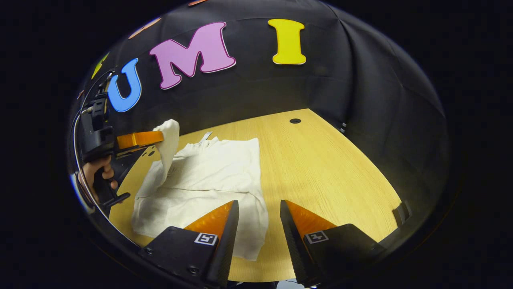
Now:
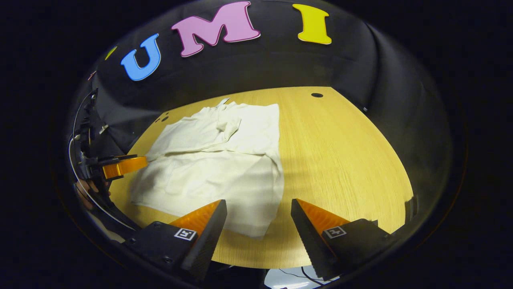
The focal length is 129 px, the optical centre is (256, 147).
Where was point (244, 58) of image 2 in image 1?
[221, 90]
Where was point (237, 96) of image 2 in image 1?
[219, 130]
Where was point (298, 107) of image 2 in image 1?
[277, 137]
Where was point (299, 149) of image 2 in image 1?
[280, 182]
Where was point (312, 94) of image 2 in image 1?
[290, 120]
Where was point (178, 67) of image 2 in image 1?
[159, 100]
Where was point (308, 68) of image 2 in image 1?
[283, 94]
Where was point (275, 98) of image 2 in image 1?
[255, 130]
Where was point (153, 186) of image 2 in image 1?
[152, 221]
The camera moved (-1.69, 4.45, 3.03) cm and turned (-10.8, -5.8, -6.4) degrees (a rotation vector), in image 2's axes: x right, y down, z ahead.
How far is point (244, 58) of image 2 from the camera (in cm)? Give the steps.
Match in image 1: (221, 90)
Lens distortion: too large to triangulate
Depth by eye ~ 44.5 cm
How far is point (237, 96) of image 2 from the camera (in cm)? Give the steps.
Match in image 1: (219, 130)
Lens distortion: too large to triangulate
Depth by eye ~ 61.9 cm
